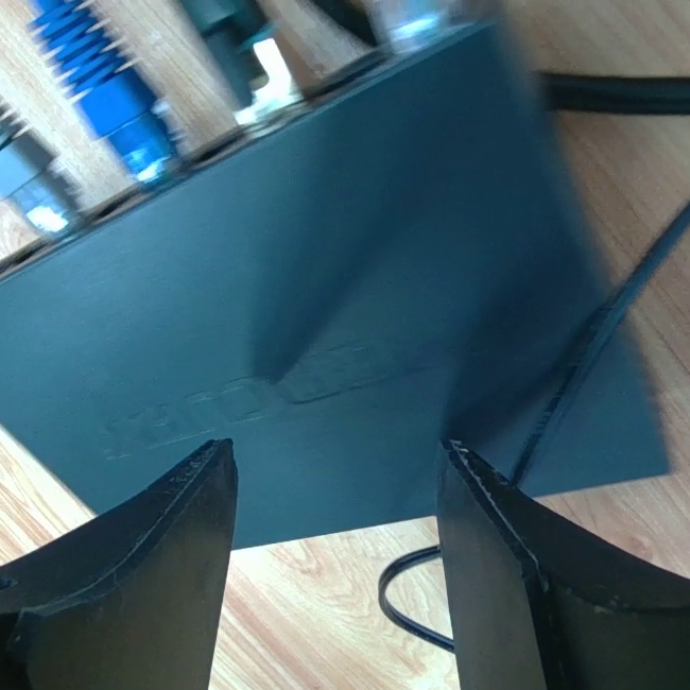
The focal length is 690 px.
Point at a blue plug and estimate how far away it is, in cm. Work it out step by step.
Position in the image: (119, 102)
Opposite edges: (78, 105), (133, 65)
Span in the image = sqrt((133 - 78)^2 + (105 - 65)^2) = 68 px
True span ≈ 1.5 cm
Distance from the camera = focal length * true span / span in the image = 690 * 1.5 / 68 = 15.2 cm
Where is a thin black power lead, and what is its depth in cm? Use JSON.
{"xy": [591, 338], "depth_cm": 13.2}
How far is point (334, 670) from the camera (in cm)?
24.8
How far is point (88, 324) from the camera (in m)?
0.167
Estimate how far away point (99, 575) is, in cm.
7.8
